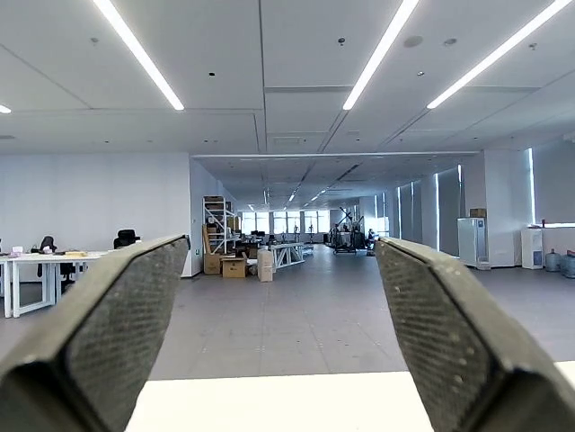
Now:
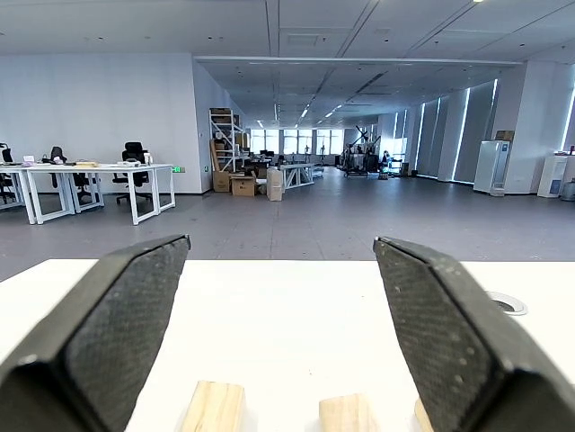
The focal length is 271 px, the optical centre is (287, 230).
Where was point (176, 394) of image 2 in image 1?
out of view
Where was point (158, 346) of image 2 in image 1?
on the gripper
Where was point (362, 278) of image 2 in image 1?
[355, 401]
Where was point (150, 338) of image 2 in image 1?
on the gripper
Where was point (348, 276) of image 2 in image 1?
[339, 400]
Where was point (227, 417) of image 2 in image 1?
out of view
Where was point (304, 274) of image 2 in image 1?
[290, 399]
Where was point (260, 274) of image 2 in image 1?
[242, 402]
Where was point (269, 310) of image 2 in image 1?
out of view
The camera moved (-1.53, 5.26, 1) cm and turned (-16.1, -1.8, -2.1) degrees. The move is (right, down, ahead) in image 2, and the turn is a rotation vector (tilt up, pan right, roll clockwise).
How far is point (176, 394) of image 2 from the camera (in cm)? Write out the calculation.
Match in image 1: out of view, so can't triangulate
Depth ≈ 22.1 cm
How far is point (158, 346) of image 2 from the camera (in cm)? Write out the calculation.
Match in image 1: it moves with the camera, so can't triangulate
Depth ≈ 7.9 cm
